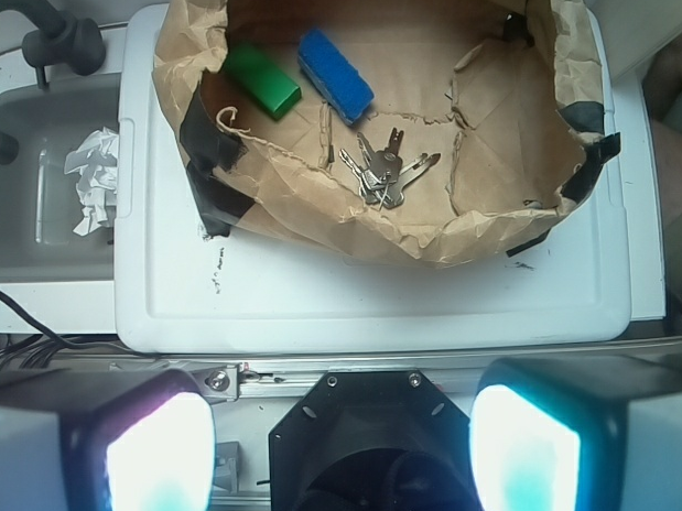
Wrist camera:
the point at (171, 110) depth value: 6.9 inches
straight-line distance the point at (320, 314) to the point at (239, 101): 7.1 inches
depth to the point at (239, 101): 11.3 inches
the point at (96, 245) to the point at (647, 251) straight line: 17.9 inches
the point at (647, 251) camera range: 11.4 inches
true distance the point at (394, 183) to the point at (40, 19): 12.1 inches
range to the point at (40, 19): 9.7 inches
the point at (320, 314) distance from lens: 10.9 inches
